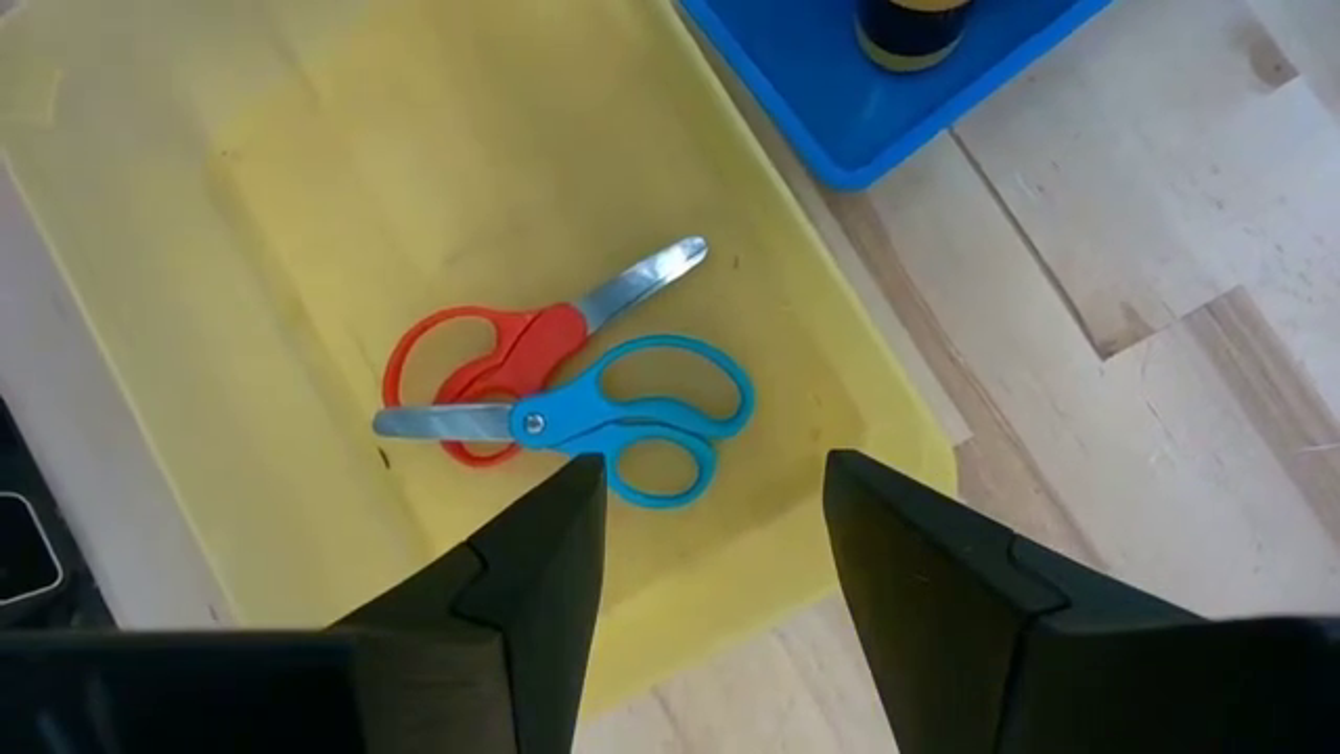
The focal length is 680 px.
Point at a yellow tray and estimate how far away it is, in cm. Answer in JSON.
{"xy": [210, 168], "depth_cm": 26.3}
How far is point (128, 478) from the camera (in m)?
0.271
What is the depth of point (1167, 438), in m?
0.204
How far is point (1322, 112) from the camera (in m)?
0.195
